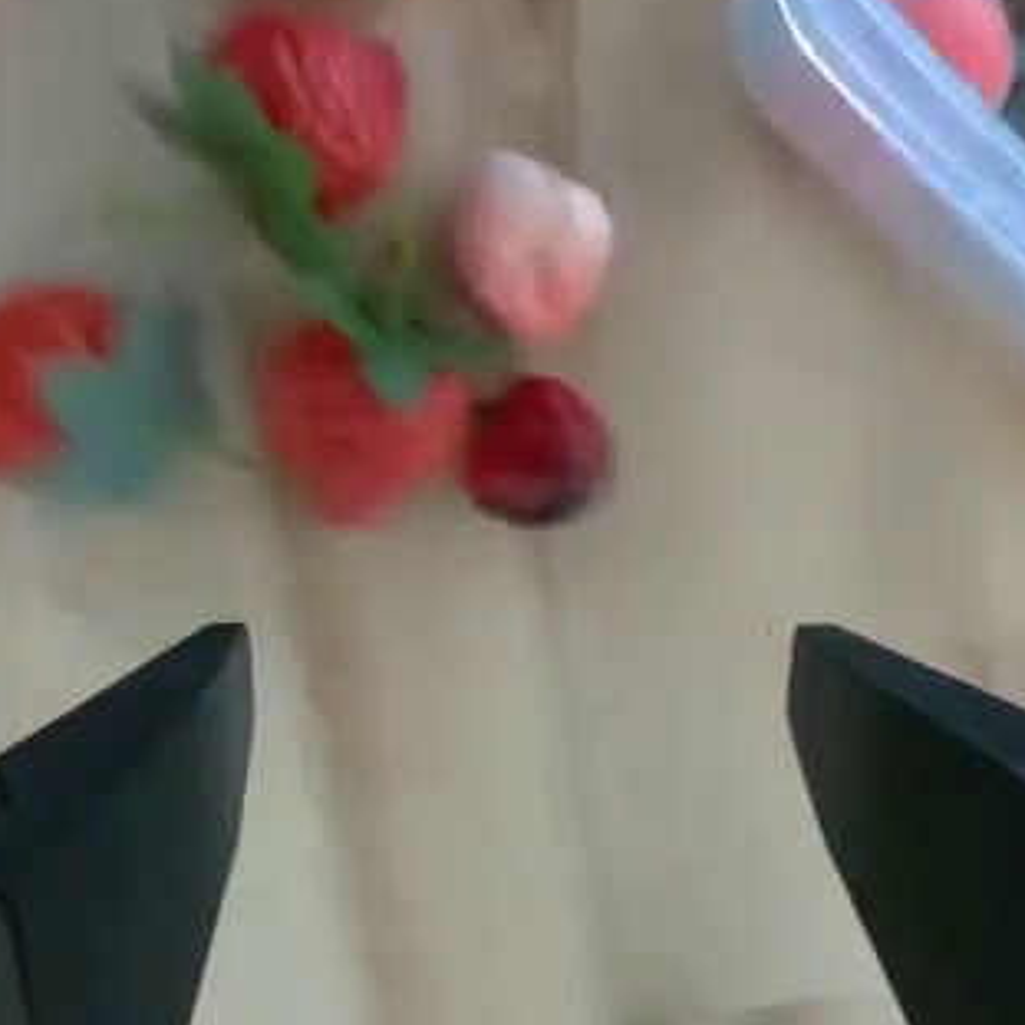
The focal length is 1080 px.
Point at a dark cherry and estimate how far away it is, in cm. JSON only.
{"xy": [535, 449], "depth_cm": 17.1}
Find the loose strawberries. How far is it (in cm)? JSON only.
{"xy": [334, 423], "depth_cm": 15.7}
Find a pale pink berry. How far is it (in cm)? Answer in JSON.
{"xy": [532, 245], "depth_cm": 16.4}
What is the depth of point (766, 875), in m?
0.206
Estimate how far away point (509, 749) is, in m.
0.195
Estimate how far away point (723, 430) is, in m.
0.193
